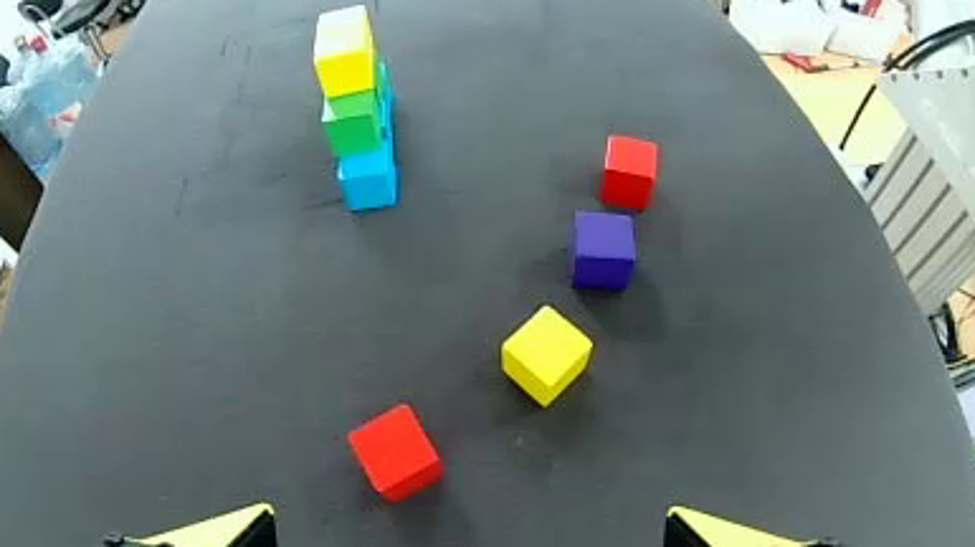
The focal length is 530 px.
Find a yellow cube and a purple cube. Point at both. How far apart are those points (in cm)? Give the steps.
Yellow cube: pixel (540, 358), depth ≈ 23.9 cm
Purple cube: pixel (603, 234), depth ≈ 26.9 cm
Gap in the image plane ≈ 7.3 cm
Depth gap = 26.9 - 23.9 = 3.0 cm
Distance = √(gap in the image plane² + depth gap²) = √(7.3² + 3.0²) = 7.9 cm
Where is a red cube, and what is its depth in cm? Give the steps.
Location: (401, 462)
Edge pixels: (365, 472), (427, 437)
Apparent size = √((427 - 365)² + (472 - 437)²) = 71 px
True size ≈ 3.1 cm
Distance from the camera = focal length · true size / apparent size = 530 · 3.1 / 71 = 23.1 cm
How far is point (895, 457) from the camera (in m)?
0.222
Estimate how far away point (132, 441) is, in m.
0.261
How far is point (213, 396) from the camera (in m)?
0.272
